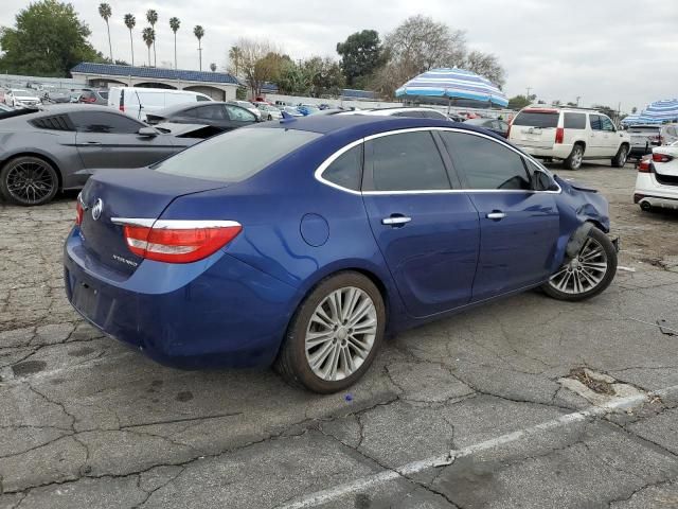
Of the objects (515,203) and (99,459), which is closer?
(99,459)

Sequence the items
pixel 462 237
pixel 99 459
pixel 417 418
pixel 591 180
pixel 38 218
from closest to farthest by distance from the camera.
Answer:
pixel 99 459 → pixel 417 418 → pixel 462 237 → pixel 38 218 → pixel 591 180

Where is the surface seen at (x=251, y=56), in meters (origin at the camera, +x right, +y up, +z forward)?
(-11.51, 26.02, 75.19)

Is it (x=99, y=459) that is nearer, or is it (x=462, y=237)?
(x=99, y=459)

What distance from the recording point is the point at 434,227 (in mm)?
3533

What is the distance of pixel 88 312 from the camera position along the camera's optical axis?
3.03 metres

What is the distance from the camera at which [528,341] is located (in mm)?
4207

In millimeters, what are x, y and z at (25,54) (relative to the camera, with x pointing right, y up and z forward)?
(-43378, 27671, 79125)

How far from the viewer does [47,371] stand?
3445mm

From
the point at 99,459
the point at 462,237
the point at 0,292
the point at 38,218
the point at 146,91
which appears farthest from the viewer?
the point at 146,91

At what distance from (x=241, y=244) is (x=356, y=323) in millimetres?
901

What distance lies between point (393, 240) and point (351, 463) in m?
1.27

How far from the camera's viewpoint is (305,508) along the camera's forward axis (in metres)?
2.35

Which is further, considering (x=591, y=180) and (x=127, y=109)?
(x=127, y=109)

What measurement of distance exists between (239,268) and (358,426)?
3.45 feet

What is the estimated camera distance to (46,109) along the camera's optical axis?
8.23 metres

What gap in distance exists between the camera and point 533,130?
54.1 feet

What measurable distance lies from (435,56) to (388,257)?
82028 millimetres

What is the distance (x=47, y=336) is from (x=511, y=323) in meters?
3.43

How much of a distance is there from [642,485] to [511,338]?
5.60 ft

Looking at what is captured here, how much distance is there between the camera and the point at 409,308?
3.53 meters

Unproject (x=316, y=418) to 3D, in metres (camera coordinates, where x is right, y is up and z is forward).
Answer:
(-0.12, -0.88, 3.06)

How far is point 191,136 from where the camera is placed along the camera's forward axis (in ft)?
31.0
